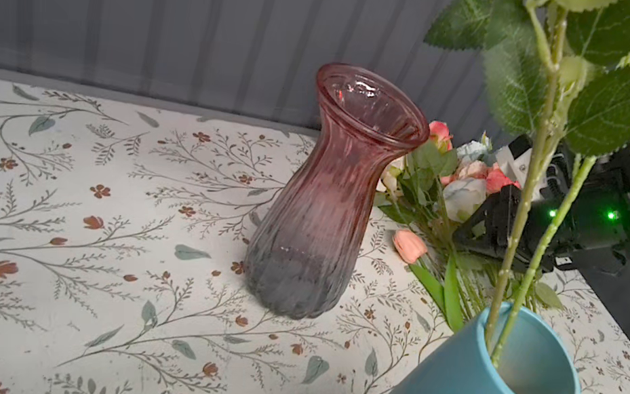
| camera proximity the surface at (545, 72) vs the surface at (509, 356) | the surface at (545, 72) |
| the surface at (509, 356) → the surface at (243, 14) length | 52.0 cm |
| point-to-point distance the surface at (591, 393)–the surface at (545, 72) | 53.7 cm |
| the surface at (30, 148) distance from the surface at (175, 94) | 20.2 cm |
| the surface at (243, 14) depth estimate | 63.2 cm |
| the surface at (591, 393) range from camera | 52.3 cm |
